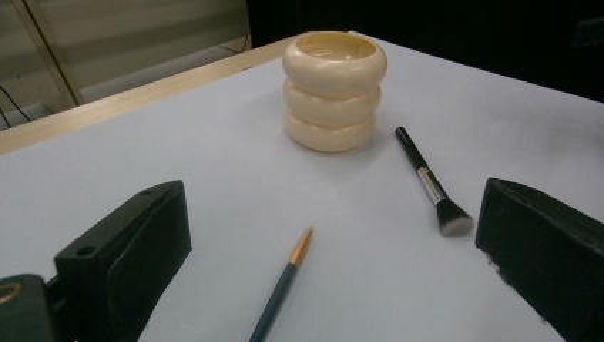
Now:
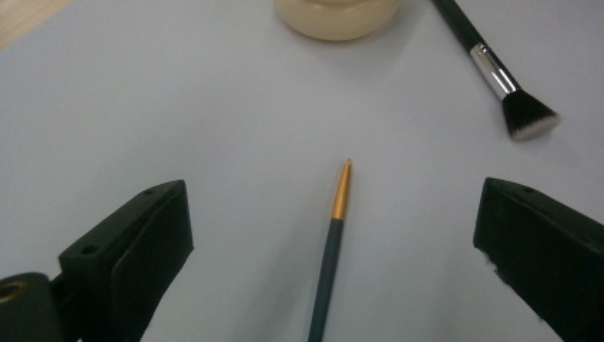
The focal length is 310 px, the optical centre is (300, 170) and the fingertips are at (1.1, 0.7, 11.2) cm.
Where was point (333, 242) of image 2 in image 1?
[285, 280]
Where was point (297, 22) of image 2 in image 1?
[297, 135]
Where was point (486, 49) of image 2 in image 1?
[428, 170]
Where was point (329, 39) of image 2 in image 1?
[318, 149]
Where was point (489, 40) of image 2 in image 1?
[430, 165]
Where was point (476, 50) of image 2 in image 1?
[421, 170]
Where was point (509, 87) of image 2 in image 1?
[441, 196]
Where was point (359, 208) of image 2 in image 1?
[313, 262]
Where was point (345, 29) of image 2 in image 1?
[330, 143]
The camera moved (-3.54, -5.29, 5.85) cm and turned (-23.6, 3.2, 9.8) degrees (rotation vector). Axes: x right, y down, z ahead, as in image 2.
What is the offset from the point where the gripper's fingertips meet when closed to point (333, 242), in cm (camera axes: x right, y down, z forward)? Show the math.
In image 1: (285, 280)
Lens distortion: small
Without the rotation = (285, 280) rotated by (23.6, -3.2, -9.8) degrees = (276, 151)
Parallax in y = 151 - 242 = -91 px
Pixels from centre = 151 - 170 = -19 px
Depth = (focal length · move down - pixels from centre · move ahead) / parallax = (310 · (-5.29) - (-19) · 5.85) / (-91) = (-1639.9 - (-111.15)) / (-91) = -1528.75 / (-91) = 16.8 cm
Right of the camera = (x - centre x) · depth / focal length = (333 - 300) · 16.8 / 310 = 1.8 cm
Down from the camera = (y - centre y) · depth / focal length = (242 - 170) · 16.8 / 310 = 3.9 cm
From the fingertips = (right, down, depth) - fingertips = (1.8, 3.9, 16.8) - (1.1, 0.7, 11.2) = (0.7, 3.2, 5.6) cm
Between the fingers? no
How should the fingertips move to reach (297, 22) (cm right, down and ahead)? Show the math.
In image 1: (297, 135)
Lens distortion: small
Without the rotation = (297, 135) rotated by (23.6, -3.2, -9.8) degrees = (259, -6)
Parallax in x = 259 - 297 = -38 px
Pixels from centre = 259 - 300 = -41 px
Depth = (focal length · move right - pixels from centre · move ahead) / parallax = (310 · (-3.54) - (-41) · 5.85) / (-38) = (-1097.4 - (-239.85)) / (-38) = -857.55 / (-38) = 22.6 cm
Right of the camera = (x - centre x) · depth / focal length = (297 - 300) · 22.6 / 310 = -0.2 cm
Down from the camera = (y - centre y) · depth / focal length = (22 - 170) · 22.6 / 310 = -10.8 cm
From the fingertips = (right, down, depth) - fingertips = (-0.2, -10.8, 22.6) - (1.1, 0.7, 11.2) = (-1.3, -11.5, 11.4) cm
Between the fingers? no
